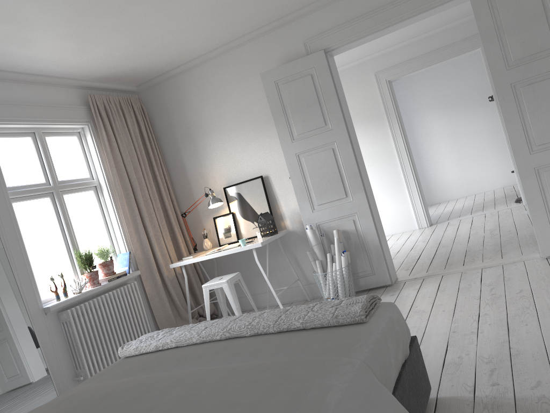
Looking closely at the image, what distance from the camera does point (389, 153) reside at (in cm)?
745

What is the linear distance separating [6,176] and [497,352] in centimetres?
385

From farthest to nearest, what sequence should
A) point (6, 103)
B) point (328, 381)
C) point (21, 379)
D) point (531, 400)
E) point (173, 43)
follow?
point (173, 43) → point (6, 103) → point (21, 379) → point (531, 400) → point (328, 381)

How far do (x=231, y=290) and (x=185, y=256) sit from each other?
40.6 inches

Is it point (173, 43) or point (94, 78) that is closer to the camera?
point (173, 43)

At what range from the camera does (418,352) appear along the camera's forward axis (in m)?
2.28

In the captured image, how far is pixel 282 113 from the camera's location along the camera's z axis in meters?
4.69

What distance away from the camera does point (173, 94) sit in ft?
17.5

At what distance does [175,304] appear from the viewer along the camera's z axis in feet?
16.3

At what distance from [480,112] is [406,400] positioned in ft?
28.2

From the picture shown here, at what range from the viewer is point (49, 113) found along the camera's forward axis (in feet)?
14.2

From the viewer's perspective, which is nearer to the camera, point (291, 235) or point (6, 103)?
point (6, 103)

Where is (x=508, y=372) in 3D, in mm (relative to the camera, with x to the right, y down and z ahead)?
(1159, 829, 2359)

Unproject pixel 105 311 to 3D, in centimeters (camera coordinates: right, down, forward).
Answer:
(-151, 95, 424)

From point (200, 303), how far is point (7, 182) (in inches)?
90.0

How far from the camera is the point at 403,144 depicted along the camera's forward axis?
733 centimetres

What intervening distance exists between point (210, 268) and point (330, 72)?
2.54 meters

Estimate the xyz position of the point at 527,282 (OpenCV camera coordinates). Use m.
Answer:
(1.89, 0.58, 3.58)

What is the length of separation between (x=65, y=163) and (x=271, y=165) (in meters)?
2.00

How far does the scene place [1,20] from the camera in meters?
3.16

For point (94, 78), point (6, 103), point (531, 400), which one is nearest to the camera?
point (531, 400)

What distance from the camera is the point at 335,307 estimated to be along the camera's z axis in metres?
2.20
